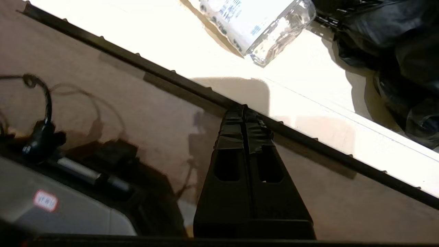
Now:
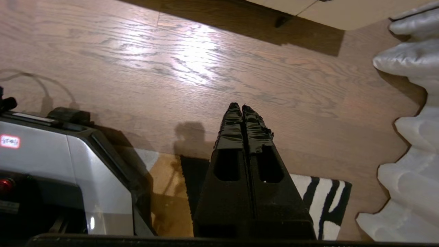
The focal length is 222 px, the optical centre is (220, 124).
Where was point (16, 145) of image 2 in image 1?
[52, 207]
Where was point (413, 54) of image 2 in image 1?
out of view
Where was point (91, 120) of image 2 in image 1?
[136, 155]
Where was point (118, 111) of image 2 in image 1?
[168, 153]
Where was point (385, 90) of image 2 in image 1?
out of view
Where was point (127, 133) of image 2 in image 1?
[172, 179]
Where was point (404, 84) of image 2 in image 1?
out of view
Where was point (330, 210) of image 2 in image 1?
out of view
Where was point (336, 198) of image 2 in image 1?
out of view
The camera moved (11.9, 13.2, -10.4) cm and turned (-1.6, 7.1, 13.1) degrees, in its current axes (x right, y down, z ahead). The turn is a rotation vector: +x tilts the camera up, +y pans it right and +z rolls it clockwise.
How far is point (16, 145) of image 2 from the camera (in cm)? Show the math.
Match in image 1: (52, 207)
Lens distortion: small
Corrected for the turn = (52, 207) rotated by (1.6, -7.1, -13.1) degrees = (33, 251)
Shift in y = 251 − 145 = 106 px
Pixels from centre = 251 − 124 = 127 px
Depth = (focal length × move down − pixels from centre × move ahead) / shift = (222 × 13.2 − 127 × (-10.4)) / 106 = (2930.4 − (-1320.8)) / 106 = 4251.2 / 106 = 40.1 cm
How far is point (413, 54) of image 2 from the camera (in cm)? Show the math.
Match in image 1: out of view, so can't triangulate
Depth by eye ≈ 61.0 cm
